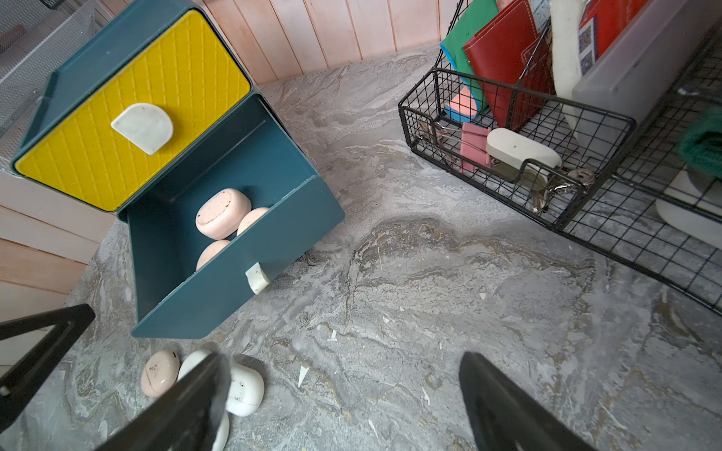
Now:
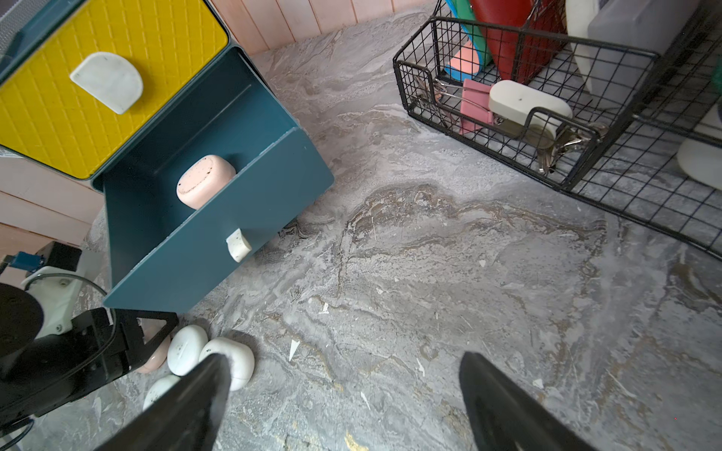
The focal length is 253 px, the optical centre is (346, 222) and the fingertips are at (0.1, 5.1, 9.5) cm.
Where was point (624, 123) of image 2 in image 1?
[607, 174]
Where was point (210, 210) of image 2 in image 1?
[234, 248]
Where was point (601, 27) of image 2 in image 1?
[584, 92]
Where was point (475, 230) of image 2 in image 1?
[476, 264]
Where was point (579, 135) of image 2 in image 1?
[568, 183]
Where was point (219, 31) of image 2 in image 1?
[243, 81]
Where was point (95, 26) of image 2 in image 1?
[136, 81]
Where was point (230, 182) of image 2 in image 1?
[252, 220]
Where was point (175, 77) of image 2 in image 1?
[201, 121]
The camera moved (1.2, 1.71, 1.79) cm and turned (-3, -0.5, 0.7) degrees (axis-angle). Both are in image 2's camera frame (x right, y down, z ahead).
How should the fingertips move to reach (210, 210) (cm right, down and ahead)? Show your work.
Same point in image 1: (234, 248)
Lens distortion: small
Corrected for the turn = (234, 248) rotated by (3, 0.5, -0.7) degrees = (237, 236)
Shift in x = 237 − 210 = 27 px
Pixels from centre = 237 − 346 = -109 px
Depth = (focal length × move right − pixels from centre × move ahead) / shift = (253 × 1.2 − (-109) × 1.79) / 27 = (303.6 − (-195.11)) / 27 = 498.71 / 27 = 18.5 cm
Right of the camera = (x − centre x) × depth / focal length = (210 − 346) × 18.5 / 253 = -9.9 cm
Down from the camera = (y − centre y) × depth / focal length = (210 − 222) × 18.5 / 253 = -0.9 cm
From the fingertips = (right, down, depth) − fingertips = (-9.9, -0.9, 18.5) − (0.1, 5.1, 9.5) = (-10.0, -6.0, 9.0) cm
Would closing now pinch that exact spot? no
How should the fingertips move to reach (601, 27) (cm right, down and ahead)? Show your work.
Same point in image 1: (584, 92)
Lens distortion: small, but non-square pixels can throw off triangulation
Depth by eye ≈ 17.0 cm
Right of the camera ≈ 17.3 cm
Down from the camera ≈ -12.2 cm
From the fingertips = (right, down, depth) − fingertips = (17.3, -12.2, 17.0) − (0.1, 5.1, 9.5) = (17.2, -17.3, 7.5) cm
Would closing now pinch that exact spot? no
